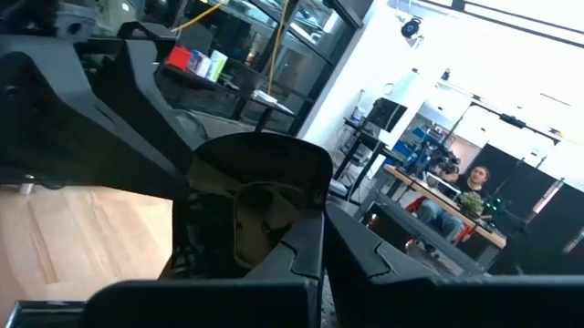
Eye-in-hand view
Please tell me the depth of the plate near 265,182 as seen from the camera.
I'd estimate 13 cm.
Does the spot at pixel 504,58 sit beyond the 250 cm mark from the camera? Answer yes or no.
Yes
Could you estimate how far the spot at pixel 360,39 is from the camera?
I'd say 478 cm.
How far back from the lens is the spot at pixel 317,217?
Roughly 9 cm from the viewpoint.
